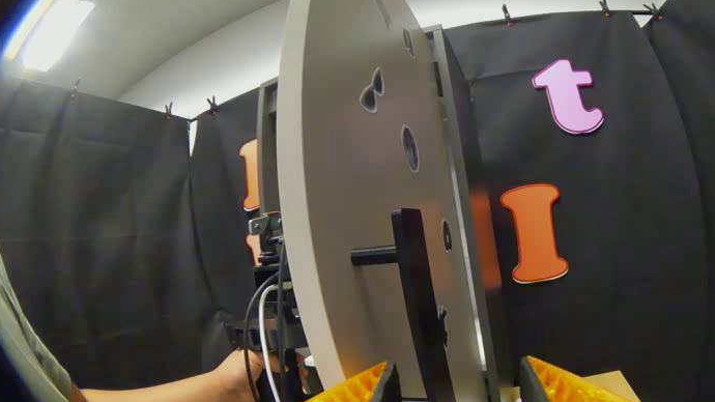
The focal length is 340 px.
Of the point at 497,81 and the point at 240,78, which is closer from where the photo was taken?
the point at 497,81

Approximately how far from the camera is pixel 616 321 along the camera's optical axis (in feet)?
1.535

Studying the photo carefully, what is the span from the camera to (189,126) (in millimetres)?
1202

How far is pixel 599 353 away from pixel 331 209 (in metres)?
0.684

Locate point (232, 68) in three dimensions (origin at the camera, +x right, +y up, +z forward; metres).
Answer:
(-0.680, 0.737, 1.488)

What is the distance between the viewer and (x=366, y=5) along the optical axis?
0.216 metres

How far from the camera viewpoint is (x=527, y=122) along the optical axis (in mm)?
591

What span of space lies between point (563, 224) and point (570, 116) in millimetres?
255

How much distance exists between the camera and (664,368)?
1.267 ft

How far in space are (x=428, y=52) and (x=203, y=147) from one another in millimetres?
1045

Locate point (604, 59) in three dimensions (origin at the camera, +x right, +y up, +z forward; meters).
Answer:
(0.508, 0.371, 0.514)

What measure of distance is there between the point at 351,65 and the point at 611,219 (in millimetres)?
592

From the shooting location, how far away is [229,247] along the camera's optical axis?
1.019 meters

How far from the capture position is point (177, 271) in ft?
3.370

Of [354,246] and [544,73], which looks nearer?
[354,246]

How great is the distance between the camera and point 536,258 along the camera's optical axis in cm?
56.6

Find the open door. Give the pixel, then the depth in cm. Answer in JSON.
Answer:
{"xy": [352, 246], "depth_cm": 15.9}

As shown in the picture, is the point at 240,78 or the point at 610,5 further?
the point at 240,78
